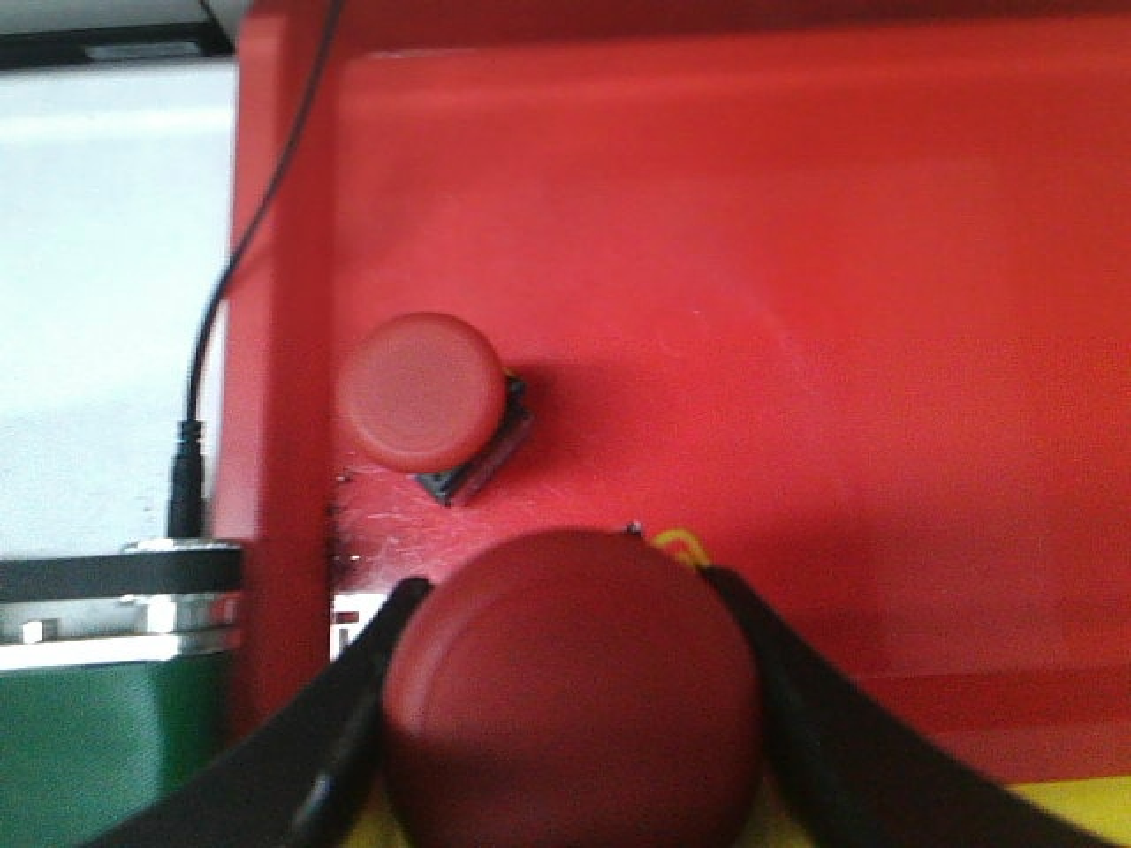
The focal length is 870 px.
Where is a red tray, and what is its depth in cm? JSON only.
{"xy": [799, 278], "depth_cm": 28.2}
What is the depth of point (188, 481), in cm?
25.3
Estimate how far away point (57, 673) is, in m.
0.191
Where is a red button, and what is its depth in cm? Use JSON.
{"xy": [421, 389], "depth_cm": 20.0}
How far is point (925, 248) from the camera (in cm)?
28.4
